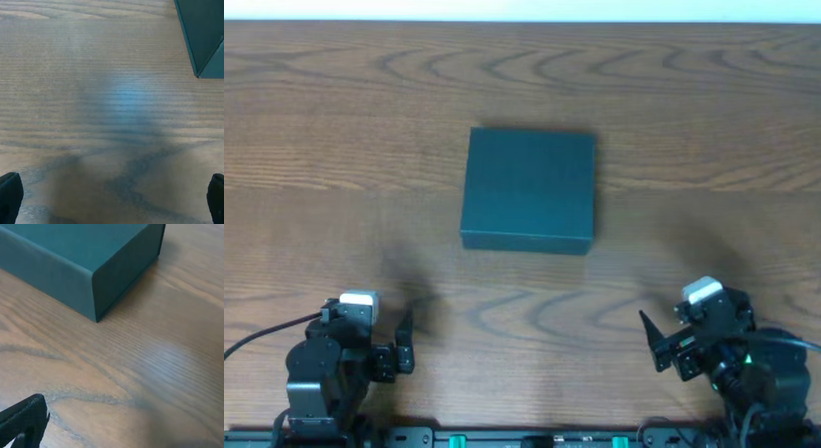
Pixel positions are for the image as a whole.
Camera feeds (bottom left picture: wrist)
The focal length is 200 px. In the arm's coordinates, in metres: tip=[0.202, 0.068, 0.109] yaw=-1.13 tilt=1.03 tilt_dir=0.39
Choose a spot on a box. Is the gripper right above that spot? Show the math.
Box: at (49, 277)
Spot straight below the gripper: (129, 441)
Gap right in the picture ≈ -0.103 m
Gap up in the picture ≈ 0.165 m
Picture right, in the arm's axes = (cos(yaw), sin(yaw)) = (cos(-1.13), sin(-1.13)) = (0.427, -0.904)
Picture up, in the arm's axes = (-sin(yaw), cos(yaw)) = (0.904, 0.427)
Move = gap right × picture right + gap up × picture up = -0.103 × (0.427, -0.904) + 0.165 × (0.904, 0.427) = (0.105, 0.164) m
Target = tip + move = (0.202, 0.068) + (0.105, 0.164) = (0.307, 0.232) m
Distance to move = √(0.105² + 0.164²) = 0.195 m
Lined up (within 0.02 m)? 0.195 ≥ 0.02, so no
